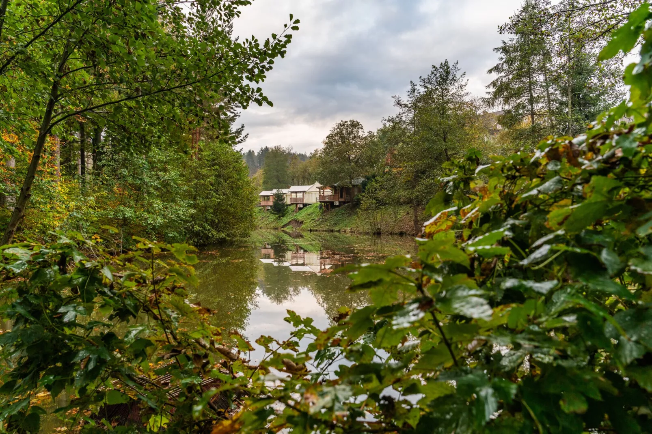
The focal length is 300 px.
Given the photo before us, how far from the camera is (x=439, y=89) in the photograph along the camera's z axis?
17.5 metres

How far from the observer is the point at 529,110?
1653 cm

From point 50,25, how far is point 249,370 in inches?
108

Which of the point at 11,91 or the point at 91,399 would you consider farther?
the point at 11,91

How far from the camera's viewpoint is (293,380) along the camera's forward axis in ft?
2.37

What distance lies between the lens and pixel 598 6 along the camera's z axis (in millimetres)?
6348

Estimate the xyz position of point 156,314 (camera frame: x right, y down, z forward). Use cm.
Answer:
(-56, 32, 100)

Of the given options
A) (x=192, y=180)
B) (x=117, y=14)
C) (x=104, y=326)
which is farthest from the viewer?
(x=192, y=180)

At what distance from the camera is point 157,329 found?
0.90 metres

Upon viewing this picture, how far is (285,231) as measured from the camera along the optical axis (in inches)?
1342

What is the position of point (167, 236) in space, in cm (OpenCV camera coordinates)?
(-636, 79, 1212)

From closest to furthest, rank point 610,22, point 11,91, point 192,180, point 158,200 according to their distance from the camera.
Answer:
point 11,91
point 610,22
point 158,200
point 192,180

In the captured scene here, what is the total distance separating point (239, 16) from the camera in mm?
2834

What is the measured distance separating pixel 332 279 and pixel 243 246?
32.4 feet

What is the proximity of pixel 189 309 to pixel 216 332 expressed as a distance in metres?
0.22

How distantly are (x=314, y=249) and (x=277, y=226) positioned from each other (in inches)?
1014

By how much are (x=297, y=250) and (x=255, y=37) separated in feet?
44.8

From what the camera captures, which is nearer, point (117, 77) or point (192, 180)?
point (117, 77)

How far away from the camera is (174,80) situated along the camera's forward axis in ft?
8.43

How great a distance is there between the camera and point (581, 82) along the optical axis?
567 inches

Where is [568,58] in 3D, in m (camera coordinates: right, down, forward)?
(7.97, -5.20, 9.91)

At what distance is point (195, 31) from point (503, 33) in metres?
9.18

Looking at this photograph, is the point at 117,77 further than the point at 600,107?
No
